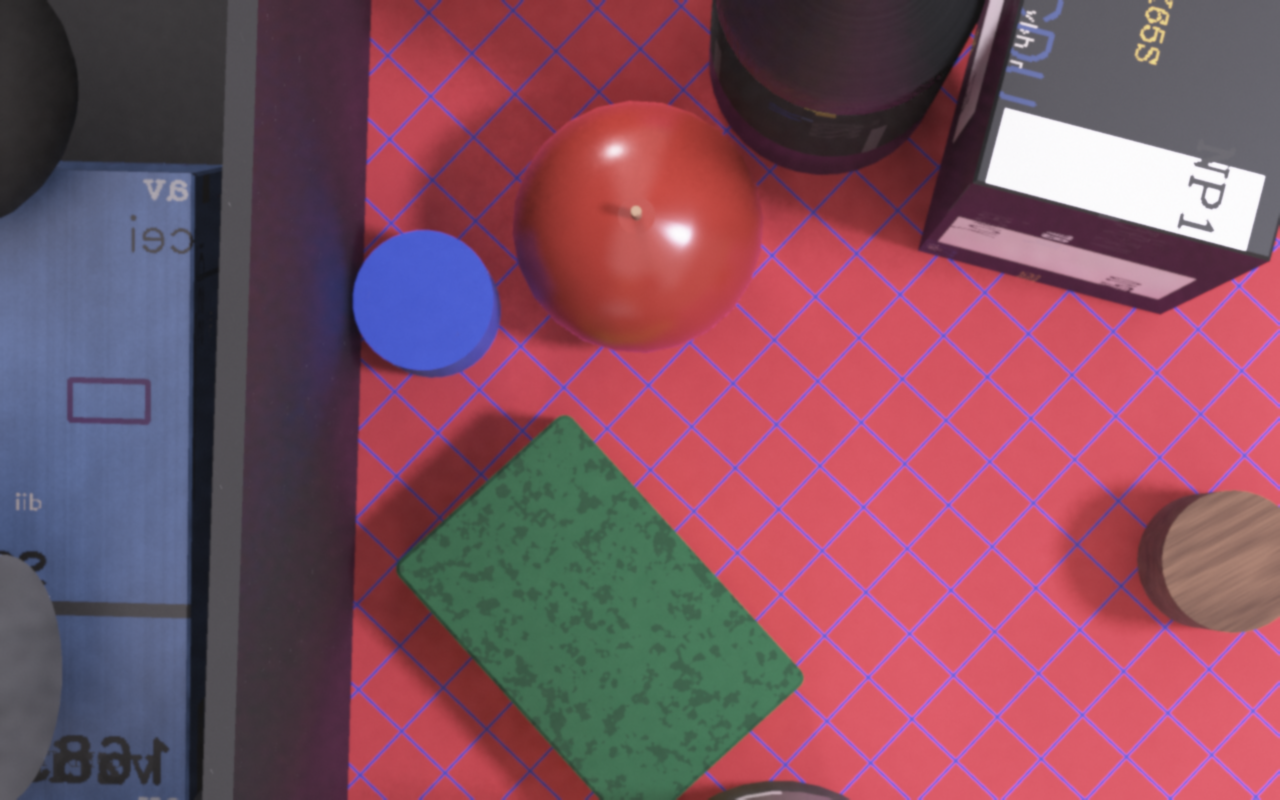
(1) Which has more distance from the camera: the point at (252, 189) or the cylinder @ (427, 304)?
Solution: The cylinder @ (427, 304), I'd say.
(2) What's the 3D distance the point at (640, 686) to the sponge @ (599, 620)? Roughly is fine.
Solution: roughly 19 millimeters
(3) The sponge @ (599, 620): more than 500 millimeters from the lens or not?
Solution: yes
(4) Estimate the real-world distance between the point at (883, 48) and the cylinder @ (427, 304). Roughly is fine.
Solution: Close to 168 millimeters.
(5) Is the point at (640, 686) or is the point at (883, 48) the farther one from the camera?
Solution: The point at (640, 686) is further away.
